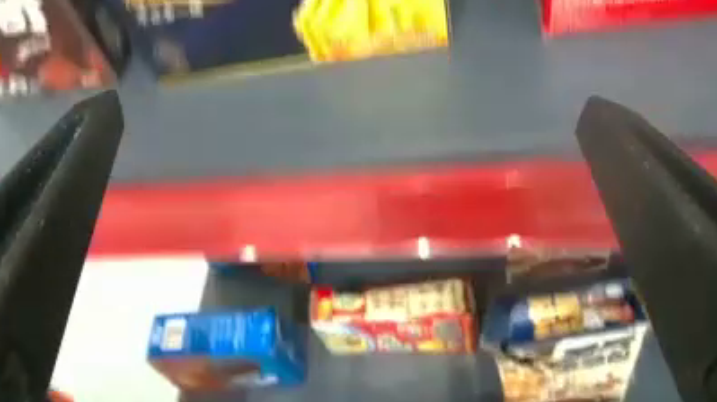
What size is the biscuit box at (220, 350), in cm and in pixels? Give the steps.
Physical size ≈ 16.4 cm
Opposite edges: (147, 354), (304, 346)
Size in the image = √((304 - 147)² + (354 - 346)²) = 157 px
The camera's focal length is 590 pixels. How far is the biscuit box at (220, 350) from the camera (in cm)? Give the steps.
Distance = focal length · physical size / size in the image = 590 · 16.4 / 157 = 61.6 cm
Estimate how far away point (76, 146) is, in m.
0.103
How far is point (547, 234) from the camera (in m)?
0.255
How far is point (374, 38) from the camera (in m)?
0.292
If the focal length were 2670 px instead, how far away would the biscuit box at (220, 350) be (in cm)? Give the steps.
Distance = focal length · physical size / size in the image = 2670 · 16.4 / 157 = 278.9 cm
